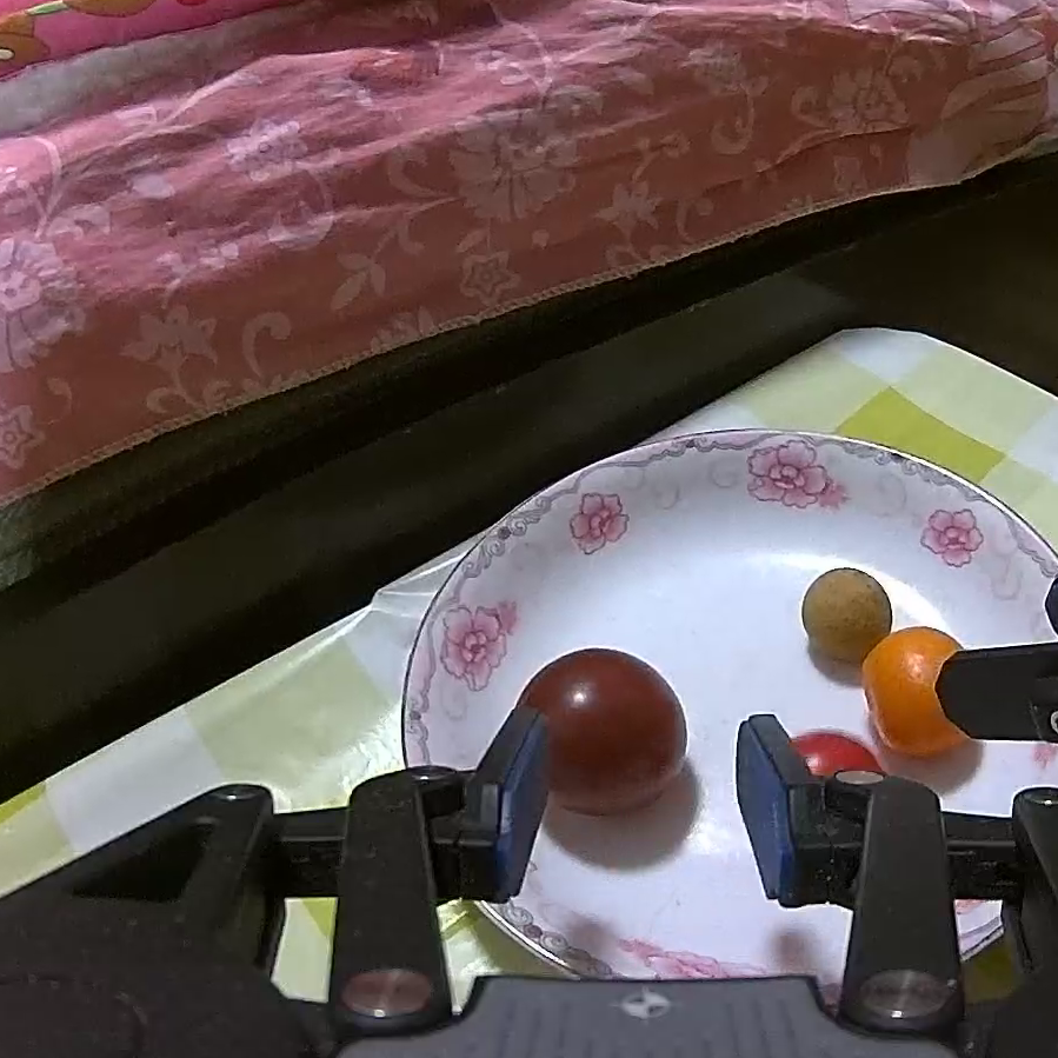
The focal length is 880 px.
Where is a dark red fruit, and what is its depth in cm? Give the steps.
Position in the image: (614, 730)
Edges: (581, 650), (638, 811)
Span in the image = sqrt((638 - 581)^2 + (811 - 650)^2) = 171 px
True span: about 4.1 cm
Distance = focal length * true span / span in the image = 880 * 4.1 / 171 = 21.1 cm
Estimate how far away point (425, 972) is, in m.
0.062
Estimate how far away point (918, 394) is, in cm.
33.5
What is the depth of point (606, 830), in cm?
21.2
